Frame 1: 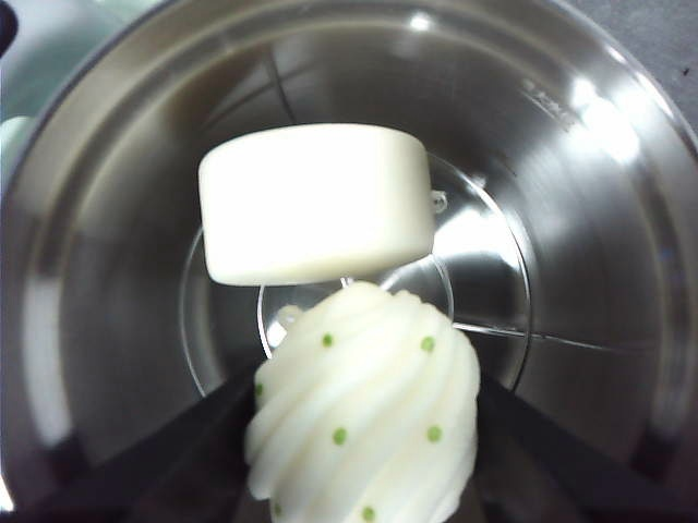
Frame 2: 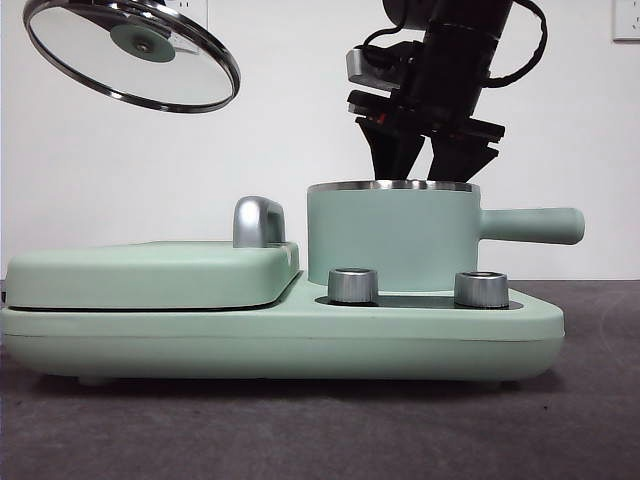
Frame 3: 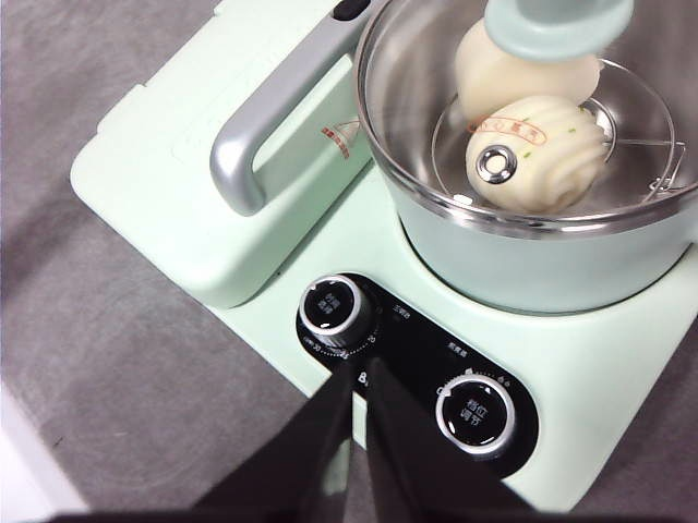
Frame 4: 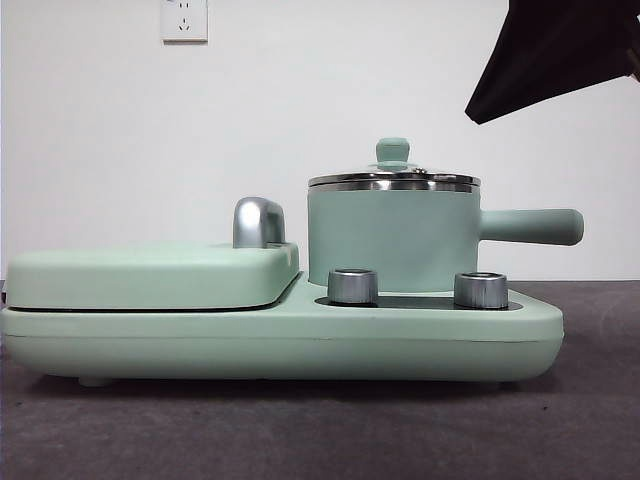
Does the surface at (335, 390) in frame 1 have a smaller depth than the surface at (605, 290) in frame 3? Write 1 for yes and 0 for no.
1
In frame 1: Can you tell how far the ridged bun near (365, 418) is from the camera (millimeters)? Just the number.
89
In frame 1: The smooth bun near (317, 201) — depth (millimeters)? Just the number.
110
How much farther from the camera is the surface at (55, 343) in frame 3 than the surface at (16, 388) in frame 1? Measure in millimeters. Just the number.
274
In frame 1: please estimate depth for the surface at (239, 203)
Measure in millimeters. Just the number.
114
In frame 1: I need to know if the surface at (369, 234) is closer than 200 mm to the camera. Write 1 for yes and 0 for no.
1
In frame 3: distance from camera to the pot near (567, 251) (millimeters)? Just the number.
173
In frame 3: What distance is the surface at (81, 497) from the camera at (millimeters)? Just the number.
318
